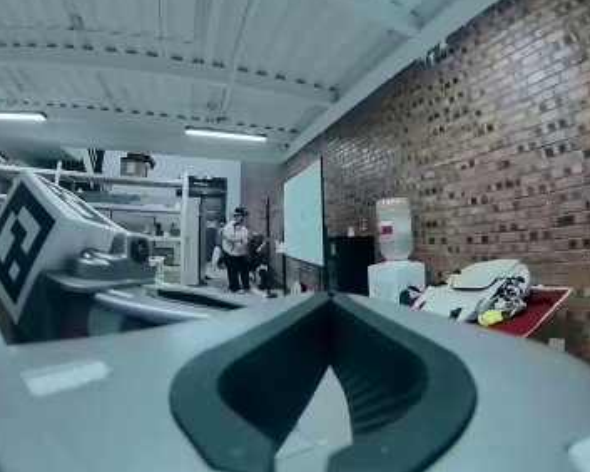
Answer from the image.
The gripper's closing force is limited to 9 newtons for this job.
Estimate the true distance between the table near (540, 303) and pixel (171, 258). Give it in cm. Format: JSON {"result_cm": 409}
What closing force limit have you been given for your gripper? 9 newtons.
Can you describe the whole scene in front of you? I see a workshop-like room with a brick wall on the right, a white ribbed ceiling with strip lights, and shelves on the left. A person in a light top and dark trousers stands in the background, with a whiteboard and a water dispenser along the wall. Dark gripper parts fill the foreground, and a block with a black and white marker pattern is at the left edge.
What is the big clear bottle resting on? A white water dispenser.
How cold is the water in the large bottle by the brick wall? I can't tell the water's temperature from a photo.
